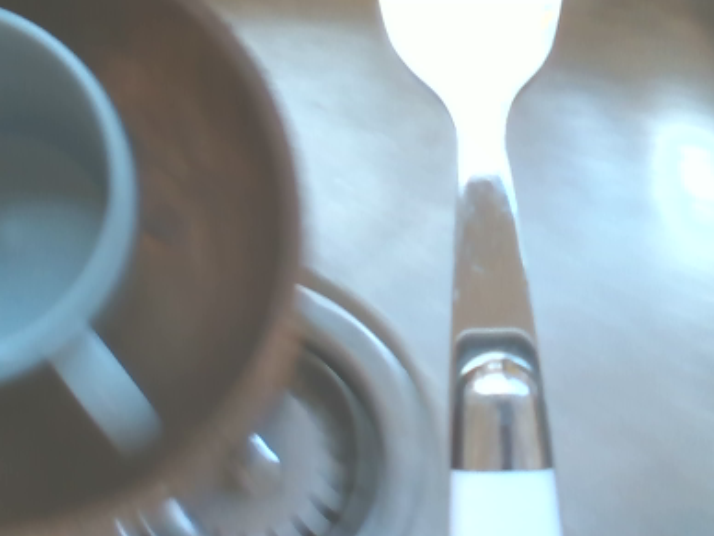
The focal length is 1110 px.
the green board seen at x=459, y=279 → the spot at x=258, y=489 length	No green board in view
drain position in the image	x=286, y=522
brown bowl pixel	x=229, y=172
